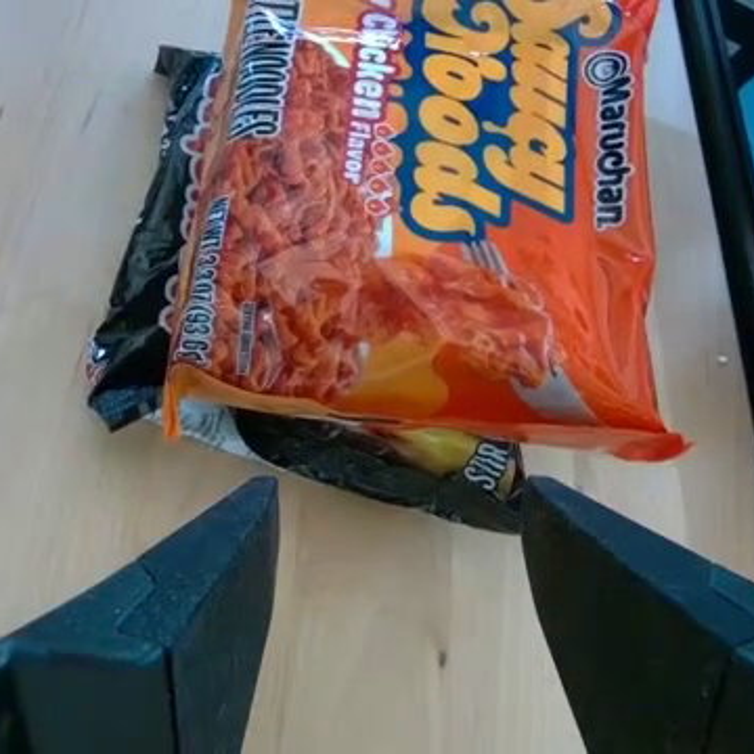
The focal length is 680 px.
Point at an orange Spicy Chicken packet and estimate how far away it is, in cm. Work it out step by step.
Position in the image: (419, 254)
Edges: (193, 230), (650, 230)
Span in the image = 650 - 193 = 457 px
Actual span ≈ 10.5 cm
Depth = focal length * actual span / span in the image = 680 * 10.5 / 457 = 15.6 cm
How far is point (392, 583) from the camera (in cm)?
19.0
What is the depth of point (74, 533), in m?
0.166
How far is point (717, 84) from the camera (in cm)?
35.1
